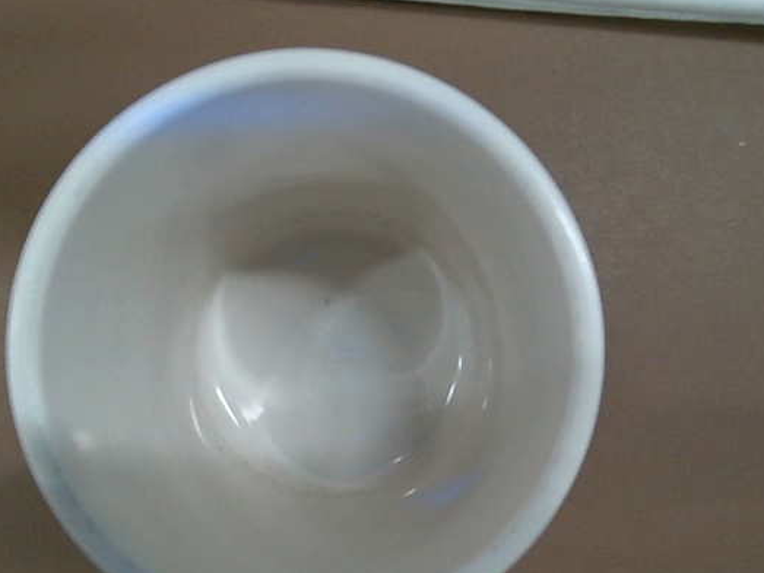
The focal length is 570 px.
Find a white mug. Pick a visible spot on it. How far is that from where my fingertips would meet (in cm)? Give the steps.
Where the fingertips would meet: at (331, 554), depth ≈ 16.4 cm
White mug: at (304, 317), depth ≈ 16.6 cm
Forward = object depth - fingertip depth = 16.6 - 16.4 = 0.2 cm
Right of the fingertips ≈ -0.8 cm
Down from the fingertips ≈ -6.9 cm
Straight-line distance = √(forward² + right² + down²) = √(0.2² + (-0.8)² + (-6.9)²) = 6.9 cm
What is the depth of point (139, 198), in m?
0.100
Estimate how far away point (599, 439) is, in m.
0.194
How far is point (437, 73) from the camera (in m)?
0.199
